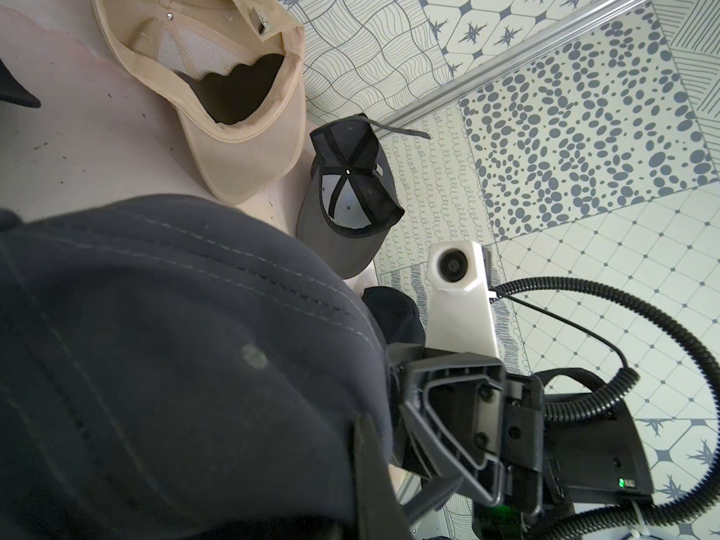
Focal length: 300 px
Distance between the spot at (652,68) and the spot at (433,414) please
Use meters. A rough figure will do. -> Around 0.74 m.
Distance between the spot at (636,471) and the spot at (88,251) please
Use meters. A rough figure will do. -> Around 0.28 m.
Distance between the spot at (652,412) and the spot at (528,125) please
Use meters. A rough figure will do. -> Around 0.55 m.
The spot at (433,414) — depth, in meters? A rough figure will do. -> It's 0.13 m away.
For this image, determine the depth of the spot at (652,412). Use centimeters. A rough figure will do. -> Somewhere near 56 cm.
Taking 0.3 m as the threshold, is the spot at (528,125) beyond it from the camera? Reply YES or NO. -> YES.
